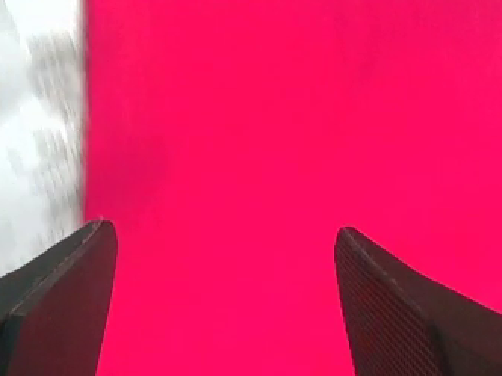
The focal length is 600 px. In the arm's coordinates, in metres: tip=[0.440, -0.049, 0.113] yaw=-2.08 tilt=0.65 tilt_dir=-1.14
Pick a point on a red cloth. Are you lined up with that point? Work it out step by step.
Red cloth: pixel (454, 58)
Spot straight below the gripper: (120, 127)
Offset right in the picture ≈ 0.163 m
Offset up in the picture ≈ 0.016 m
Picture right, in the arm's axes = (cos(yaw), sin(yaw)) = (cos(-2.08), sin(-2.08)) = (-0.487, -0.873)
Picture up, in the arm's axes = (-sin(yaw), cos(yaw)) = (0.873, -0.487)
Move = offset right × picture right + offset up × picture up = 0.163 × (-0.487, -0.873) + 0.016 × (0.873, -0.487) = (-0.065, -0.150) m
Target = tip + move = (0.440, -0.049) + (-0.065, -0.150) = (0.375, -0.199) m
Distance to move = √((-0.065)² + (-0.150)²) = 0.163 m
Lined up (within 0.02 m)? 0.163 ≥ 0.02, so no
